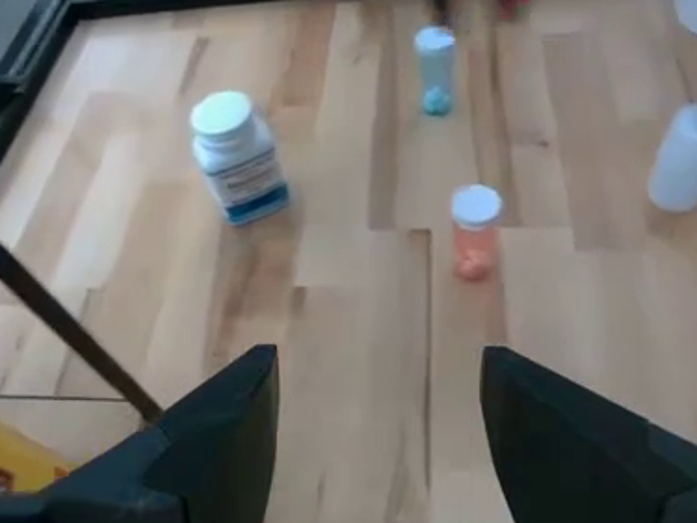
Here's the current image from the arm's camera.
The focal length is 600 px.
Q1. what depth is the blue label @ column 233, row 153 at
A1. 14.5 inches

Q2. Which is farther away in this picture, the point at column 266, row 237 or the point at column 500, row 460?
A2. the point at column 266, row 237

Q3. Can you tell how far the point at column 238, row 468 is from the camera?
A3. 2.9 inches

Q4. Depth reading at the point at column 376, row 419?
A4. 12.8 inches

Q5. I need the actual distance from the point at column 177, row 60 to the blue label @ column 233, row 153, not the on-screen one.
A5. 8.5 inches

